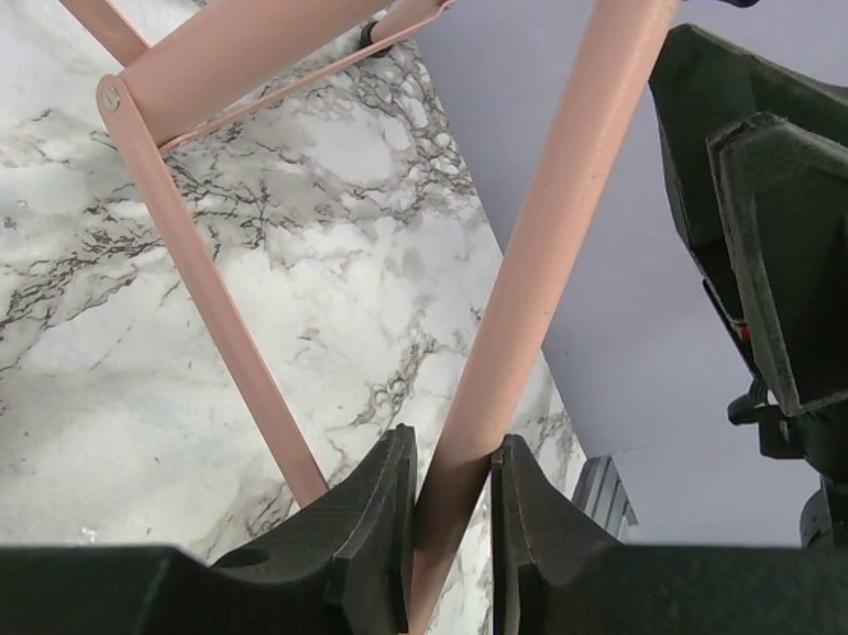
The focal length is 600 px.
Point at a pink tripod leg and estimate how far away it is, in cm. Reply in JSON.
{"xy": [625, 29], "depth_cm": 9.9}
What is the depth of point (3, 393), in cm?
17.2
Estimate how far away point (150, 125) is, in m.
0.15
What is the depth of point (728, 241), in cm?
14.2
